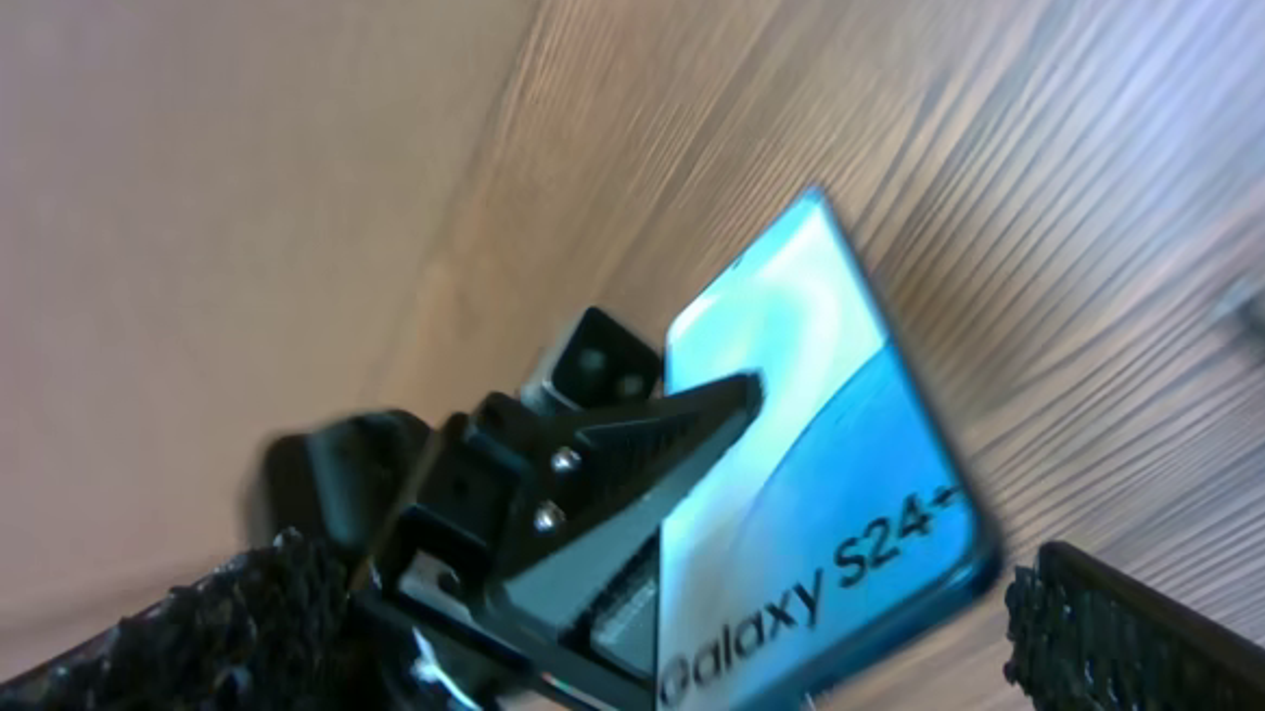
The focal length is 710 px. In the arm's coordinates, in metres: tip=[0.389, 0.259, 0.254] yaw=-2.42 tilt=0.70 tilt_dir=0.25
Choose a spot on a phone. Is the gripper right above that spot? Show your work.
Phone: at (832, 545)
Going straight down, the gripper lands at: (857, 465)
Error right in the image ~ -0.001 m
Error up in the image ~ -0.013 m
Image right, in the arm's axes = (cos(yaw), sin(yaw)) = (cos(-2.42), sin(-2.42)) = (-0.751, -0.661)
Image up, in the arm's axes = (-sin(yaw), cos(yaw)) = (0.661, -0.751)
Move = error right * image right + error up * image up = -0.001 * (-0.751, -0.661) + (-0.013) * (0.661, -0.751) = (-0.008, 0.010) m
Goal = tip + move = (0.389, 0.259) + (-0.008, 0.010) = (0.381, 0.269) m
Distance to move = sqrt((-0.008)**2 + 0.010**2) = 0.013 m
Lined up (within 0.02 m)? 0.013 < 0.02, so yes
